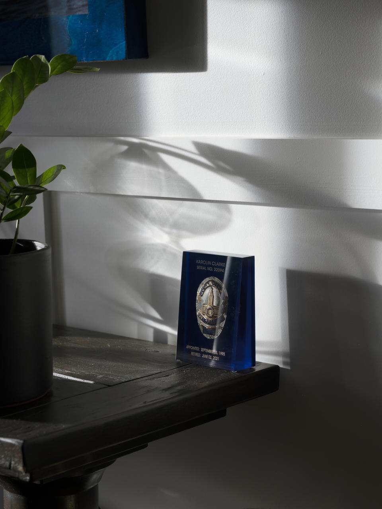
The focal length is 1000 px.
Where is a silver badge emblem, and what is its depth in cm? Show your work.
Position in the image: (211, 307)
Opposite edges: (211, 338), (212, 276)
Apparent size = sqrt((212 - 211)**2 + (338 - 276)**2) = 62 px
Physical size ~ 8.1 cm
Depth = focal length * physical size / apparent size = 1000 * 8.1 / 62 = 130.6 cm
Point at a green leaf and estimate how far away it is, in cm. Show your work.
Position in the image: (24, 166)
Opposite edges: (20, 143), (27, 184)
Apparent size = sqrt((27 - 20)**2 + (184 - 143)**2) = 42 px
Physical size ~ 4.9 cm
Depth = focal length * physical size / apparent size = 1000 * 4.9 / 42 = 116.7 cm
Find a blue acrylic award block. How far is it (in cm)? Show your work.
Position in the image: (217, 311)
Opposite edges: (215, 253), (218, 367)
Apparent size = sqrt((218 - 215)**2 + (367 - 253)**2) = 114 px
Physical size ~ 14.8 cm
Depth = focal length * physical size / apparent size = 1000 * 14.8 / 114 = 129.8 cm
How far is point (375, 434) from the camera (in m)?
1.266
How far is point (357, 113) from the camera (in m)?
1.236
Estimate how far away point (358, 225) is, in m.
1.248
